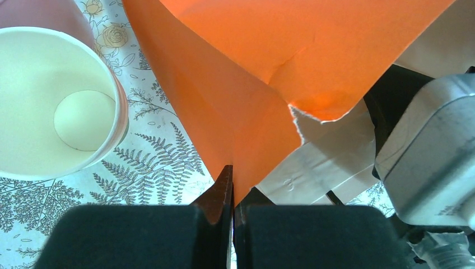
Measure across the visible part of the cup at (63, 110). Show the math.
True size ≈ 8.4 cm
Endpoints: (63, 33), (63, 175)
Size in the image = 175 − 33 = 142 px
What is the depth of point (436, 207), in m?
0.064
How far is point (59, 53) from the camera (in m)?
0.161
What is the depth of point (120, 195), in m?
0.278
